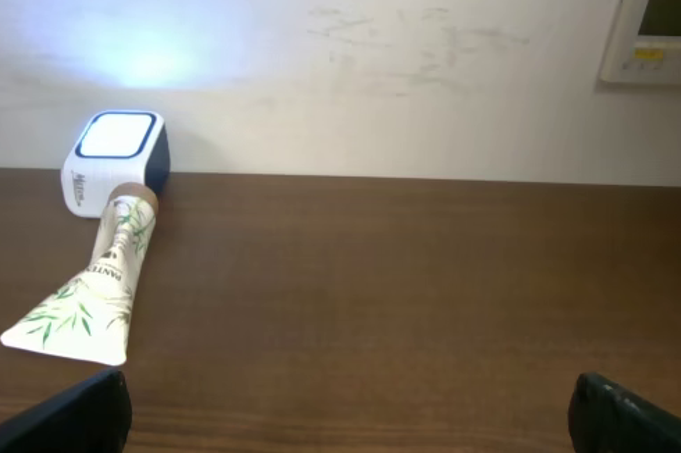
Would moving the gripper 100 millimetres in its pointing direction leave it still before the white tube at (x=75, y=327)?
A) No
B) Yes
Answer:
B
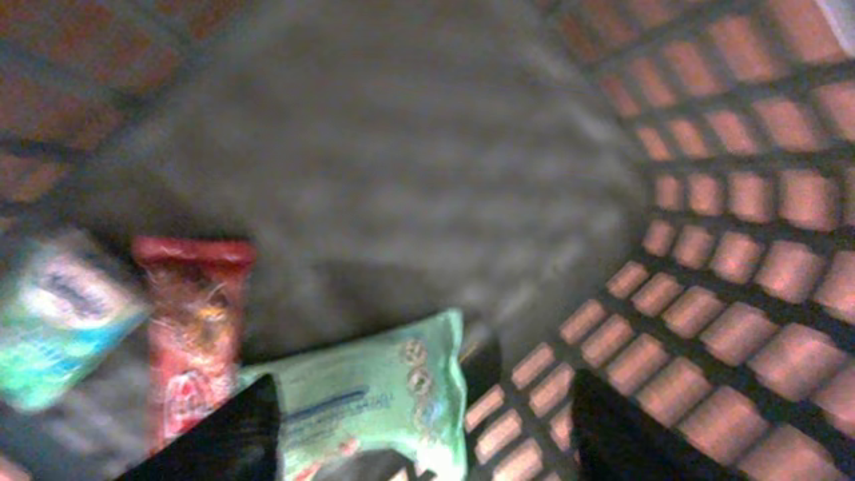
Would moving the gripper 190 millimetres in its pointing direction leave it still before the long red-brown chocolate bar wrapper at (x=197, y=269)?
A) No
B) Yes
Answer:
A
